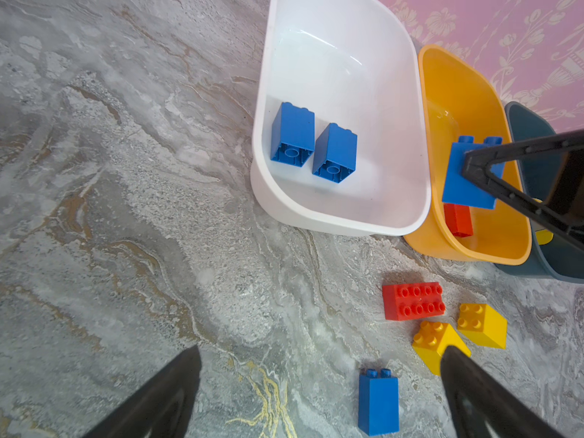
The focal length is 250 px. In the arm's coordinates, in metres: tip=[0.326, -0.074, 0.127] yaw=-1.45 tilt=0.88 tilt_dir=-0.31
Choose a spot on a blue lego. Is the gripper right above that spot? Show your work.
Blue lego: at (379, 420)
Going straight down, the gripper lands at: (249, 333)
Error right in the picture ~ 0.108 m
Error up in the picture ~ -0.066 m
Picture right, in the arm's axes = (cos(yaw), sin(yaw)) = (cos(-1.45), sin(-1.45)) = (0.121, -0.993)
Picture up, in the arm's axes = (-sin(yaw), cos(yaw)) = (0.993, 0.121)
Move = error right * picture right + error up * picture up = 0.108 * (0.121, -0.993) + (-0.066) * (0.993, 0.121) = (-0.052, -0.115) m
Target = tip + move = (0.326, -0.074) + (-0.052, -0.115) = (0.274, -0.189) m
Length of the move = sqrt((-0.052)**2 + (-0.115)**2) = 0.126 m
Lined up (within 0.02 m)? 0.126 >= 0.02, so no
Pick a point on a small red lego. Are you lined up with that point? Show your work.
Small red lego: at (411, 301)
Going straight down, the gripper lands at: (249, 333)
Error right in the picture ~ 0.153 m
Error up in the picture ~ 0.022 m
Picture right, in the arm's axes = (cos(yaw), sin(yaw)) = (cos(-1.45), sin(-1.45)) = (0.121, -0.993)
Picture up, in the arm's axes = (-sin(yaw), cos(yaw)) = (0.993, 0.121)
Move = error right * picture right + error up * picture up = 0.153 * (0.121, -0.993) + 0.022 * (0.993, 0.121) = (0.040, -0.149) m
Target = tip + move = (0.326, -0.074) + (0.040, -0.149) = (0.366, -0.223) m
Length of the move = sqrt(0.040**2 + (-0.149)**2) = 0.154 m
Lined up (within 0.02 m)? 0.154 >= 0.02, so no
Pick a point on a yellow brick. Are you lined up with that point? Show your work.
Yellow brick: at (438, 335)
Going straight down, the gripper lands at: (249, 333)
Error right in the picture ~ 0.176 m
Error up in the picture ~ -0.008 m
Picture right, in the arm's axes = (cos(yaw), sin(yaw)) = (cos(-1.45), sin(-1.45)) = (0.121, -0.993)
Picture up, in the arm's axes = (-sin(yaw), cos(yaw)) = (0.993, 0.121)
Move = error right * picture right + error up * picture up = 0.176 * (0.121, -0.993) + (-0.008) * (0.993, 0.121) = (0.013, -0.176) m
Target = tip + move = (0.326, -0.074) + (0.013, -0.176) = (0.339, -0.250) m
Length of the move = sqrt(0.013**2 + (-0.176)**2) = 0.176 m
Lined up (within 0.02 m)? 0.176 >= 0.02, so no
